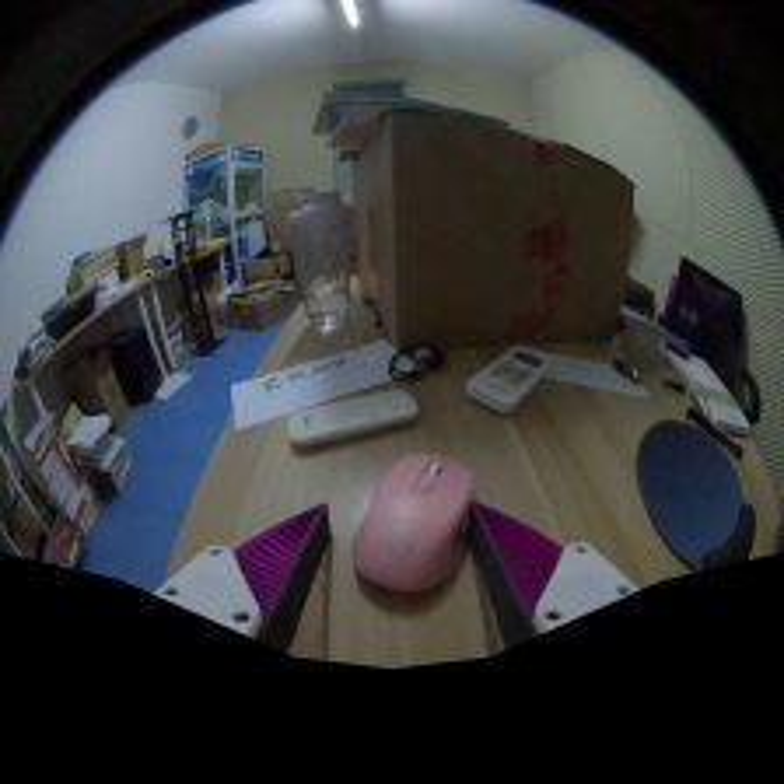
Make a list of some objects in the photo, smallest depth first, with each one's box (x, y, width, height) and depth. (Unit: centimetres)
1. pink computer mouse: [354, 455, 118, 137], 14.4 cm
2. white remote control: [287, 388, 129, 56], 27.9 cm
3. white calculator: [466, 346, 80, 67], 30.8 cm
4. cardboard box: [354, 108, 280, 238], 31.6 cm
5. white paper sheet: [231, 340, 165, 90], 35.8 cm
6. white paper sheet: [525, 346, 126, 53], 36.3 cm
7. clear plastic bottle: [287, 192, 63, 144], 36.8 cm
8. cardboard box: [228, 280, 70, 49], 226.1 cm
9. cardboard box: [266, 189, 28, 63], 258.9 cm
10. cardboard box: [245, 252, 49, 32], 265.5 cm

